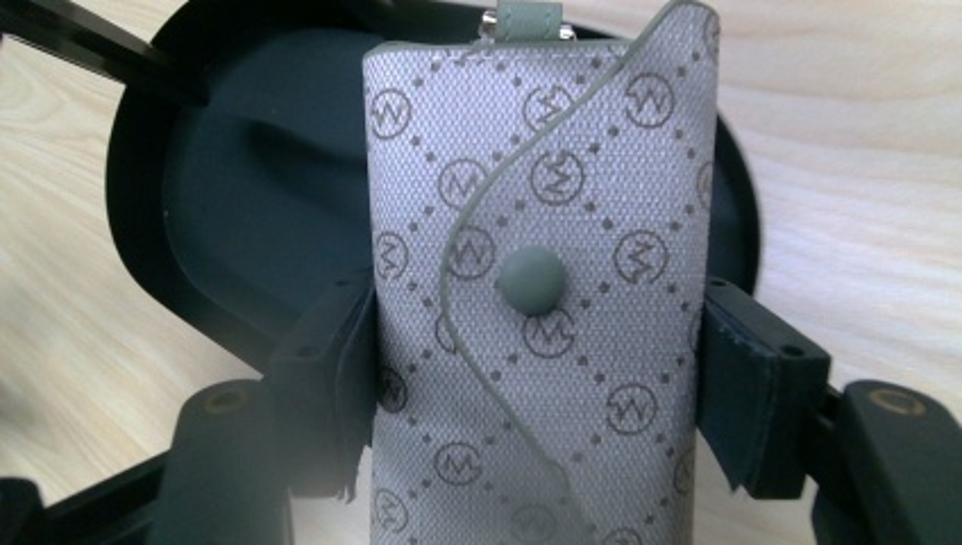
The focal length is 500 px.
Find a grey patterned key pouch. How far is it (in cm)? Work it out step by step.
Location: (543, 139)
Edge pixels: (377, 273), (704, 273)
Size in pixels = 704 - 377 = 327 px
True size: about 5.3 cm
Distance = focal length * true size / size in pixels = 500 * 5.3 / 327 = 8.1 cm
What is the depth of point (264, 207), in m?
0.235
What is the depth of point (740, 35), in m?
0.157
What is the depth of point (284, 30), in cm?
24.0
